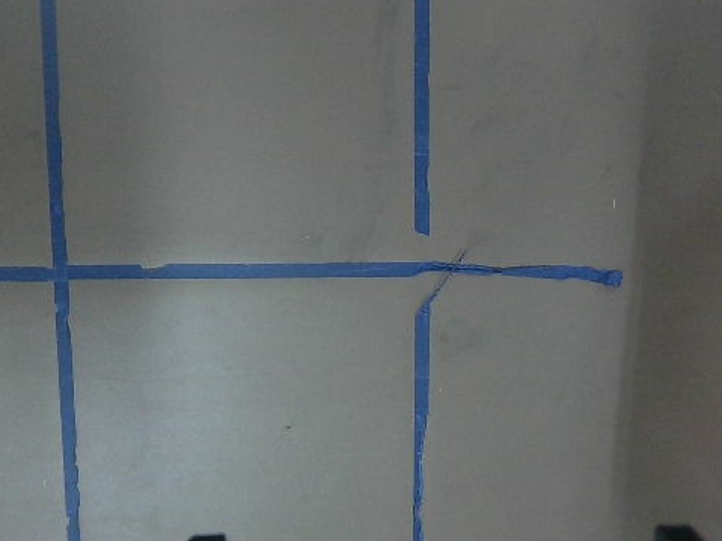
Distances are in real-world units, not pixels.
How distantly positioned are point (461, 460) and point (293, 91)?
274 mm

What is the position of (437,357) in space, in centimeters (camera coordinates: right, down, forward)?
(5.2, 6.0, 47.5)

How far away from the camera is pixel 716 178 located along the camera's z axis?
46.0 centimetres

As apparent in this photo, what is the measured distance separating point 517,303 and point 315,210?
0.491 feet

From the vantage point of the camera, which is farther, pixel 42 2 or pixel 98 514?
pixel 98 514

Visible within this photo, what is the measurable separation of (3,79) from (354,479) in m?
0.353

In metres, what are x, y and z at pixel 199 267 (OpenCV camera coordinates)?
(-0.108, -0.002, 0.474)

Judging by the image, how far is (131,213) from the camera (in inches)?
18.56

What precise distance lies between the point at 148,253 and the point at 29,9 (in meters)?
0.172

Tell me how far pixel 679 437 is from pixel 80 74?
0.470 metres

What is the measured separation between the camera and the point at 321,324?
0.475 m

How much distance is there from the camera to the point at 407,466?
0.482 metres

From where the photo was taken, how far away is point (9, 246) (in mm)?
475

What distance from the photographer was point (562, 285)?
469 mm

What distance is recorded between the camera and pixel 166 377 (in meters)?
0.481

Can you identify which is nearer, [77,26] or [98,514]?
[77,26]

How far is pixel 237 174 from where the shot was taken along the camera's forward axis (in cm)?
46.8

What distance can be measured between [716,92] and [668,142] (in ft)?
0.146

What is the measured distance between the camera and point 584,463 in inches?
18.87

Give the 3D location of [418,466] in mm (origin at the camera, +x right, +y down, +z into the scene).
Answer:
(40, 136, 482)
